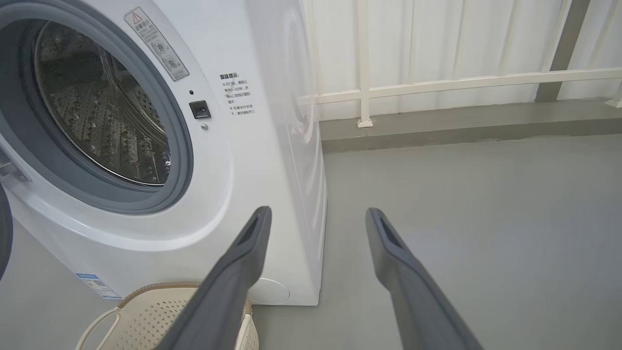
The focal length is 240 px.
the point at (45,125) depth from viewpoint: 382 mm.
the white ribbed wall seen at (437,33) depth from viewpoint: 891 mm.
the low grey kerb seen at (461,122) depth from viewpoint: 1007 mm.
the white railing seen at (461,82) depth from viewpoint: 937 mm.
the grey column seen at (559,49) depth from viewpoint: 849 mm.
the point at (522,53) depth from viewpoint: 886 mm.
